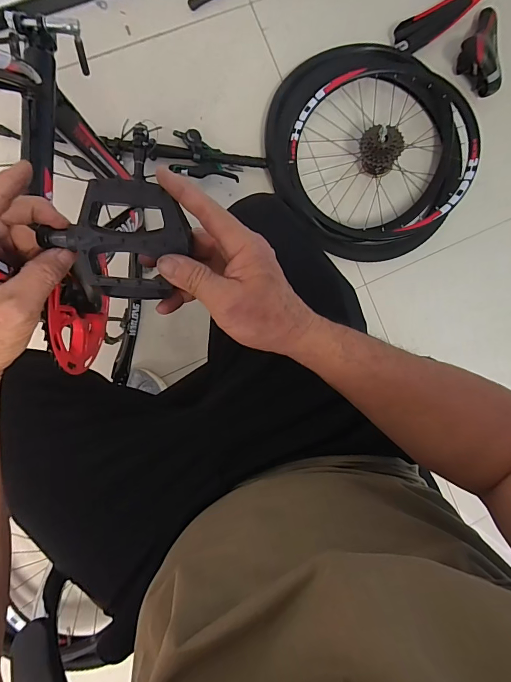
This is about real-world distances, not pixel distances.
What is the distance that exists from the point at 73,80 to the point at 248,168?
1.522 feet

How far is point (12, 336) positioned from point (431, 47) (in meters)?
1.223

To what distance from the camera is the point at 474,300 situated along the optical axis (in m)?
1.011

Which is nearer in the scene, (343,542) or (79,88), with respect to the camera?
(343,542)

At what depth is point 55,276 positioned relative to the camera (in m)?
0.288

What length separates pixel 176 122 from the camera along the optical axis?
0.915 meters

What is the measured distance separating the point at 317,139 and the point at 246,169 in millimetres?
204

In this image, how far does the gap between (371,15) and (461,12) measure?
0.244 m

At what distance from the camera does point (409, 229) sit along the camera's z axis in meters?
0.904

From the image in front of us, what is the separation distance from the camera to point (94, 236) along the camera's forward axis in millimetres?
285

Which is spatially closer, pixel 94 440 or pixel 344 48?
pixel 94 440

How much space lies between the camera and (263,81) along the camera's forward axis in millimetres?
909

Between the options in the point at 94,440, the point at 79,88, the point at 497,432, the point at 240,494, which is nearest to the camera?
the point at 497,432

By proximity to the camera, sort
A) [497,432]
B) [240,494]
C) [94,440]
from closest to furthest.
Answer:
1. [497,432]
2. [240,494]
3. [94,440]

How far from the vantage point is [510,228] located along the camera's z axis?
0.950 m

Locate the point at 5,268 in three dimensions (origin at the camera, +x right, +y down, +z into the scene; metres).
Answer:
(-0.185, -0.054, 0.274)

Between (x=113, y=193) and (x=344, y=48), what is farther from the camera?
(x=344, y=48)

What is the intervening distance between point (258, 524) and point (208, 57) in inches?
41.49

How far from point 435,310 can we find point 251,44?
2.847 ft

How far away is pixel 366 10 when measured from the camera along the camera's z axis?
915 millimetres

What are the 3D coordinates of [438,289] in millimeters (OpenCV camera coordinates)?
(521, -148, 1020)

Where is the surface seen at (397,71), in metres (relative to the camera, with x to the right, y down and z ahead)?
(0.363, -0.686, 0.892)

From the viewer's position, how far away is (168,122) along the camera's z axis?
91.3 centimetres
